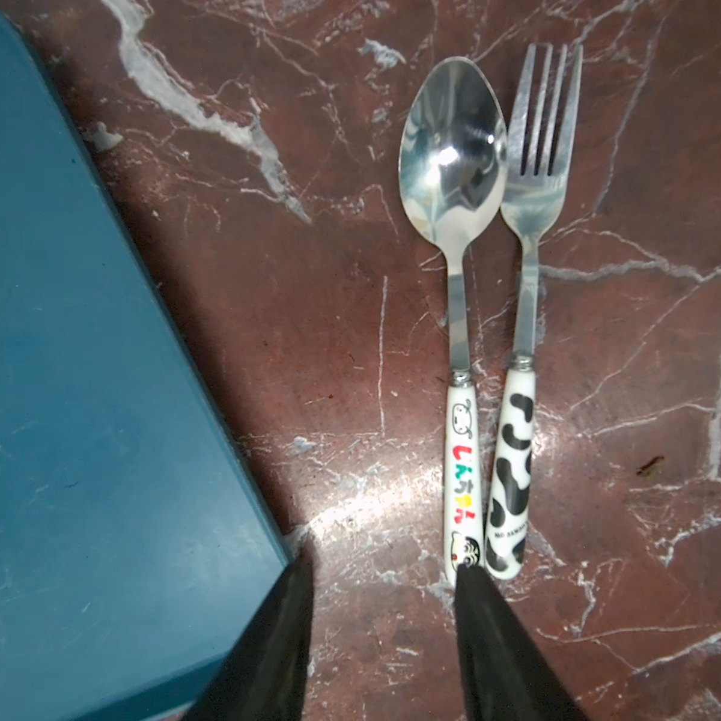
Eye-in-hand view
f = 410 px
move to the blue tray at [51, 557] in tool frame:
0.145 m to the left, 0.064 m down, 0.057 m forward.
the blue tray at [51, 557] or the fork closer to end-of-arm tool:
The fork.
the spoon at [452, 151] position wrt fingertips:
0.022 m to the right, 0.084 m up, 0.081 m forward.
